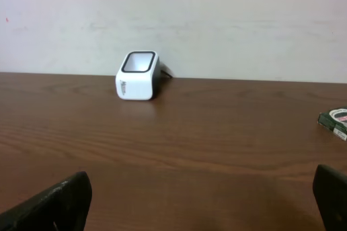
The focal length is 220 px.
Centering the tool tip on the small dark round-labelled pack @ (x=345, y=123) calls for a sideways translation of 0.26 metres right.
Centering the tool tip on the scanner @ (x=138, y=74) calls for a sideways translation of 0.14 metres left.
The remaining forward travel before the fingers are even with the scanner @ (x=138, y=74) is 0.41 metres.
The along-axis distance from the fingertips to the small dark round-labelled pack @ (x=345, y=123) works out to 0.27 metres.
